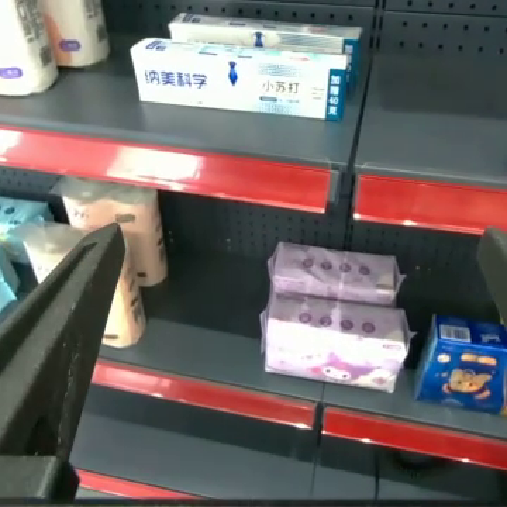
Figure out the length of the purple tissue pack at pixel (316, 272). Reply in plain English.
8.2 inches end to end.
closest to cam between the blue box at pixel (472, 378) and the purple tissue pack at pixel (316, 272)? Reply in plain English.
The blue box is in front.
